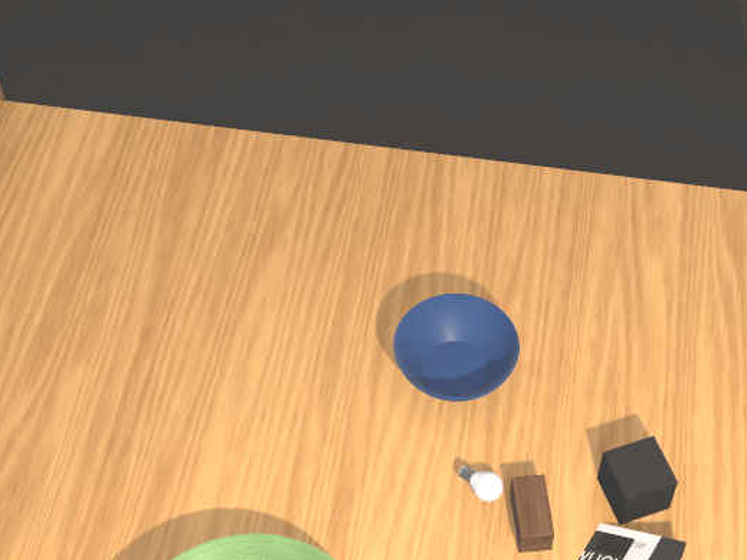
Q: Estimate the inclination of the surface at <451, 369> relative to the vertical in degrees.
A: 90
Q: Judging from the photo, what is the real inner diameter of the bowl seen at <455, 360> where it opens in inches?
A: 4.3
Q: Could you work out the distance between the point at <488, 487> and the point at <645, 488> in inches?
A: 5.1
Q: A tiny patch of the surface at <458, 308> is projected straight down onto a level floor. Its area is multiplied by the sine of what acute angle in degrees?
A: 30
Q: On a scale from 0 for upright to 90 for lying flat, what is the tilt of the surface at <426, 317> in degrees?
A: 31
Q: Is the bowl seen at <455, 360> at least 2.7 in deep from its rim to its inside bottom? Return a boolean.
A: False
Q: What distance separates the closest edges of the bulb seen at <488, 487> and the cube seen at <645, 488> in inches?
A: 3.3
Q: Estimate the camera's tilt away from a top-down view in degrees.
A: 36
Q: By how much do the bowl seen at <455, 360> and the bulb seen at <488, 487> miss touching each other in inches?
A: 2.2
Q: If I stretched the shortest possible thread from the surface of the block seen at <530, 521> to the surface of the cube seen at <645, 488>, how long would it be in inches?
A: 2.0
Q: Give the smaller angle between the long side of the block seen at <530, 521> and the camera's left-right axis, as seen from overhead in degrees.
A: 86
